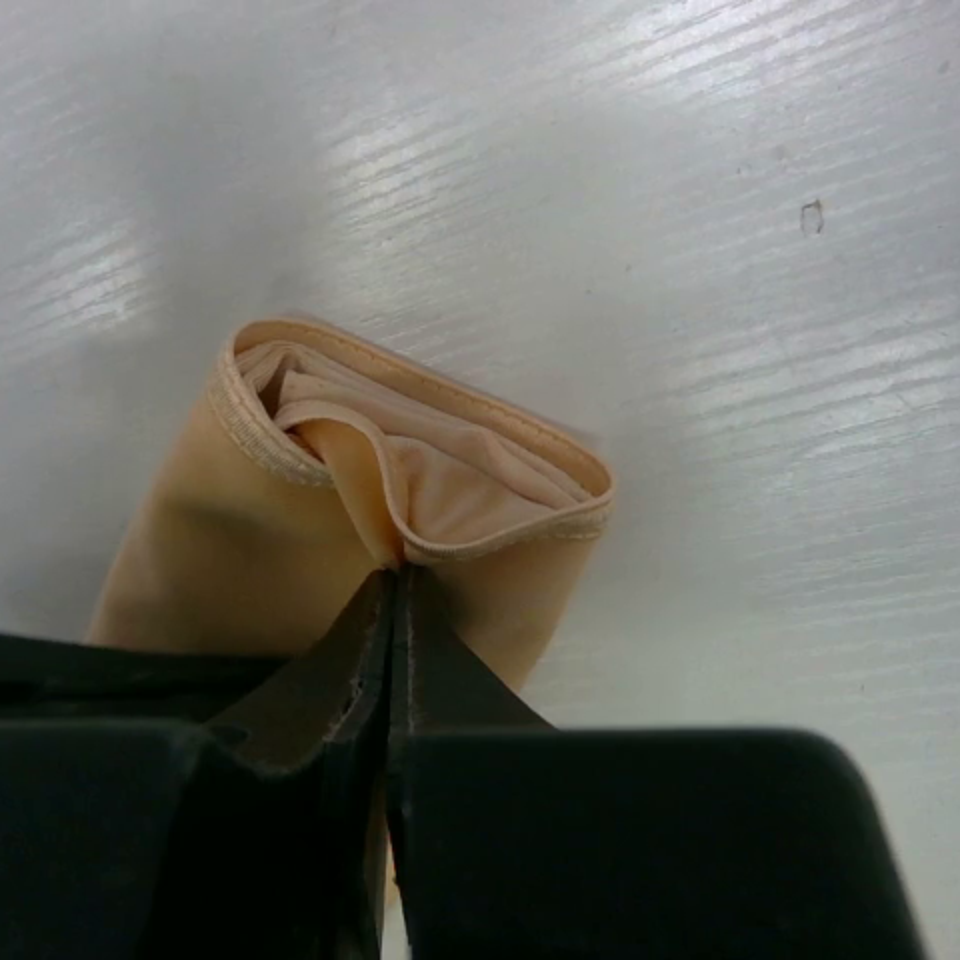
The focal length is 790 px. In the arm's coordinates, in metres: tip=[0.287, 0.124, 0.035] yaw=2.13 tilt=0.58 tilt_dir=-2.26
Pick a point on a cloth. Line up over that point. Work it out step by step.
Cloth: pixel (329, 461)
Going straight down, the gripper lands at: (413, 564)
Gap right in the image ≈ -0.010 m
Gap up in the image ≈ 0.027 m
Image right, in the arm's axes = (cos(yaw), sin(yaw)) = (cos(2.13), sin(2.13)) = (-0.531, 0.848)
Image up, in the arm's axes = (-sin(yaw), cos(yaw)) = (-0.848, -0.531)
Move = gap right × image right + gap up × image up = -0.010 × (-0.531, 0.848) + 0.027 × (-0.848, -0.531) = (-0.018, -0.023) m
Goal = tip + move = (0.287, 0.124) + (-0.018, -0.023) = (0.269, 0.101) m
Length of the move = √((-0.018)² + (-0.023)²) = 0.029 m
Already lined up (within 0.02 m)? 0.029 ≥ 0.02, so no
